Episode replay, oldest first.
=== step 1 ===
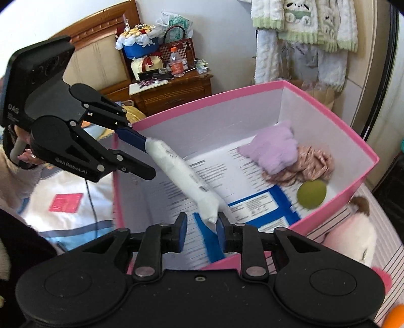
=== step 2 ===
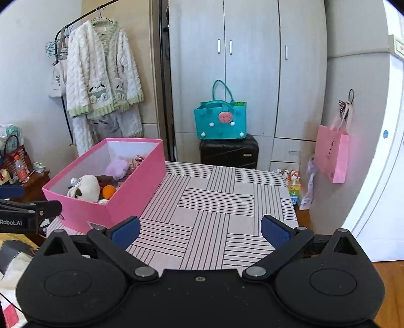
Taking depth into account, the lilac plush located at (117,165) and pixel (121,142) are 3.5 inches apart.
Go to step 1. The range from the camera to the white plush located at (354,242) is 5.5 inches.
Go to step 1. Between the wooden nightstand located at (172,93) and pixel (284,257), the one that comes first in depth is pixel (284,257).
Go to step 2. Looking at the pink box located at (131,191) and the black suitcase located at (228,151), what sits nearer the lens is the pink box.
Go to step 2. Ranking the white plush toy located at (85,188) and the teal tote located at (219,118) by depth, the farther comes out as the teal tote.
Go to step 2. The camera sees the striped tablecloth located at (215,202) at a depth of 17.1 inches.
